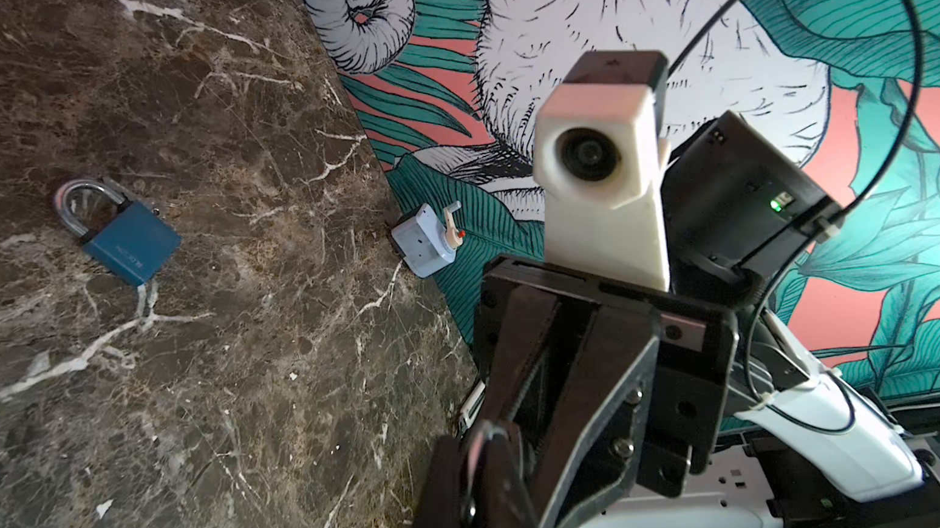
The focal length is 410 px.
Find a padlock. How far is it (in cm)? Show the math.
Position in the image: (135, 244)
Endpoints: (90, 255), (130, 201)
Span in the image = sqrt((130 - 90)**2 + (255 - 201)**2) = 67 px
True span ~ 4.2 cm
Depth = focal length * true span / span in the image = 410 * 4.2 / 67 = 25.7 cm
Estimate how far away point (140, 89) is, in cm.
33.3
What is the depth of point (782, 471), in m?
0.37
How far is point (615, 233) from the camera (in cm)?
15.4
